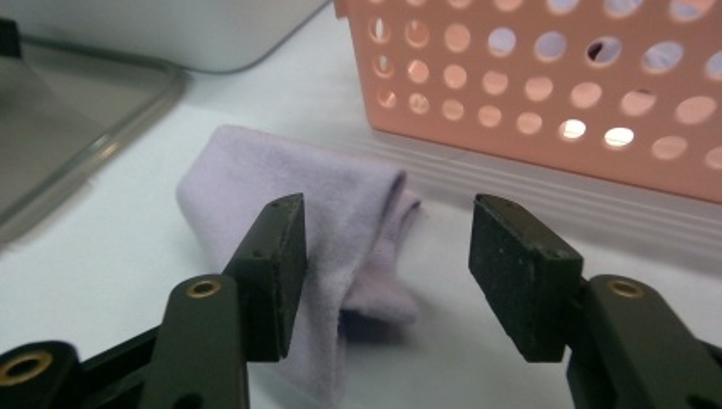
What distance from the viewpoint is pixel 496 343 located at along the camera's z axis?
0.11 meters

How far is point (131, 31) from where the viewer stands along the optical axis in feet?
0.78

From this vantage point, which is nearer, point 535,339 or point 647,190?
point 535,339

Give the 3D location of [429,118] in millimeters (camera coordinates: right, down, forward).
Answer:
(30, -37, 160)

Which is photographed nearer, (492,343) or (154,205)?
(492,343)

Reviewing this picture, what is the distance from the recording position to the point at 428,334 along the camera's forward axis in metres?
0.12

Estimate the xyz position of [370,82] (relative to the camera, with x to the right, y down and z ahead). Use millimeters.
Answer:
(4, -53, 161)

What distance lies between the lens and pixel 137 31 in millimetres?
235

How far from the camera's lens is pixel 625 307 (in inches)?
2.38

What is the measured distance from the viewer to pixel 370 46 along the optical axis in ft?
0.48

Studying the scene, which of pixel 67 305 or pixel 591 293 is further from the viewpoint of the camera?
pixel 67 305

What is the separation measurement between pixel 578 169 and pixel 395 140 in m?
0.08

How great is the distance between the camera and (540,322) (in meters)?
0.07

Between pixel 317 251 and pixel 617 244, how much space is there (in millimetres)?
105

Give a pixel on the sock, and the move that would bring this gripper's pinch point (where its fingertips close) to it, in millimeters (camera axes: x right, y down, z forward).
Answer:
[341,230], offset (-14, 1, -13)

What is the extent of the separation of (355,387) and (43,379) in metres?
0.08

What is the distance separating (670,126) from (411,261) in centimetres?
9.5

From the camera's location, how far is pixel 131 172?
0.19 meters
